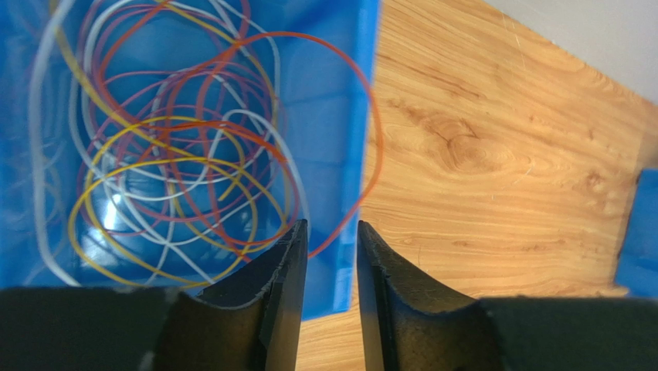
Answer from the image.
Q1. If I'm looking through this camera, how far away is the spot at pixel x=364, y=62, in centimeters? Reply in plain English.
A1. The camera sees the spot at pixel x=364, y=62 at a depth of 16 cm.

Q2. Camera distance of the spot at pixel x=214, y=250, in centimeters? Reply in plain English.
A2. The estimated depth of the spot at pixel x=214, y=250 from the camera is 25 cm.

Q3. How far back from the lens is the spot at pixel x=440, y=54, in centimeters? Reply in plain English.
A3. The spot at pixel x=440, y=54 is at a depth of 33 cm.

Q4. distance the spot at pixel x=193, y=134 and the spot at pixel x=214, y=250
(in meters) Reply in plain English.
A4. The real-world distance between the spot at pixel x=193, y=134 and the spot at pixel x=214, y=250 is approximately 0.08 m.

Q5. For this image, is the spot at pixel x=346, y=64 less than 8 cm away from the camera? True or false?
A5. False.

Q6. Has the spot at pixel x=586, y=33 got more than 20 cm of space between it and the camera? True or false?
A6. True.

